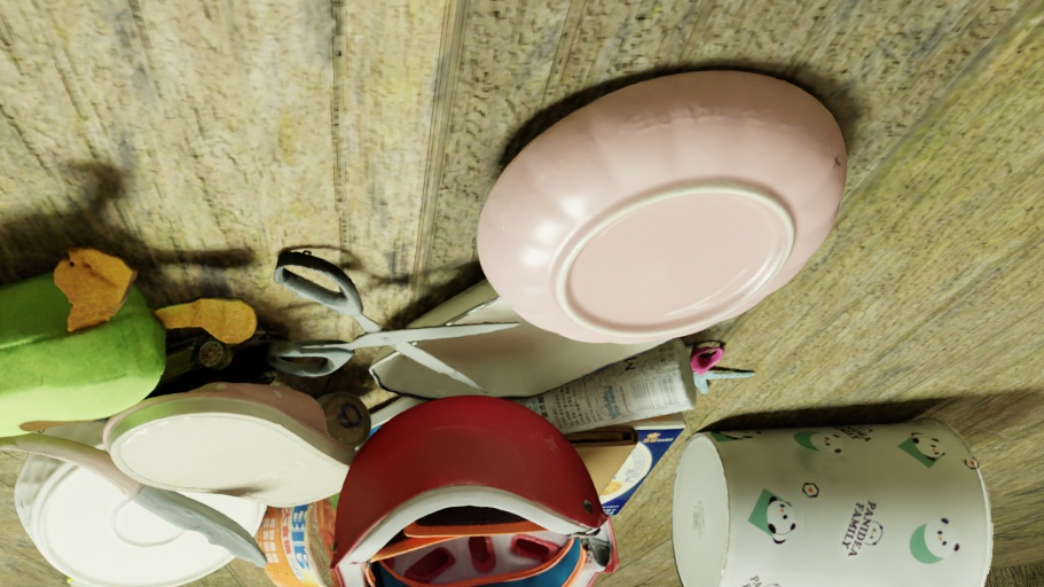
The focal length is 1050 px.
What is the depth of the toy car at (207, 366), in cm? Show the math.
Edges: (147, 398), (286, 338)
Real size across the line of sight ≈ 10.6 cm
Size in the image = √((286 − 147)² + (398 − 338)²) = 151 px
Distance from the camera = focal length × real size ÷ size in the image = 1050 × 10.6 ÷ 151 = 73.7 cm
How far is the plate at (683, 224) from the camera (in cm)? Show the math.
Edges: (485, 278), (841, 133)
Real size across the line of sight ≈ 19.8 cm
Size in the image = √((841 − 485)² + (278 − 133)²) = 384 px
Distance from the camera = focal length × real size ÷ size in the image = 1050 × 19.8 ÷ 384 = 54.1 cm
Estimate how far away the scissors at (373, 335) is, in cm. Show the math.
Edges: (282, 252), (508, 329)
Real size across the line of sight ≈ 15.0 cm
Size in the image = √((508 − 282)² + (329 − 252)²) = 239 px
Distance from the camera = focal length × real size ÷ size in the image = 1050 × 15.0 ÷ 239 = 65.9 cm
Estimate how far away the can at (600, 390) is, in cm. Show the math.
Edges: (531, 410), (688, 348)
Real size across the line of sight ≈ 13.3 cm
Size in the image = √((688 − 531)² + (410 − 348)²) = 169 px
Distance from the camera = focal length × real size ÷ size in the image = 1050 × 13.3 ÷ 169 = 82.6 cm
